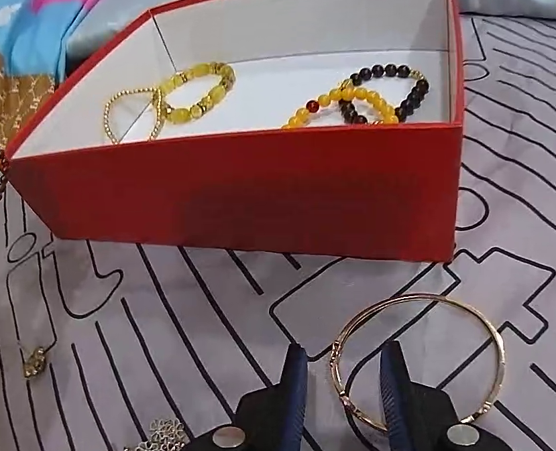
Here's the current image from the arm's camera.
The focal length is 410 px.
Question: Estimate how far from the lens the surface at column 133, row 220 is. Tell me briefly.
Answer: Measured from the camera, the surface at column 133, row 220 is 0.193 m away.

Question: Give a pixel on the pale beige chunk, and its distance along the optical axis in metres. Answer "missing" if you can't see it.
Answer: missing

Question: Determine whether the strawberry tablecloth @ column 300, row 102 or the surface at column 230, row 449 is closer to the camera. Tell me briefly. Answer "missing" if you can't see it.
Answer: missing

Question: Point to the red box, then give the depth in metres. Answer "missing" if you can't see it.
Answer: column 239, row 201, 0.157 m

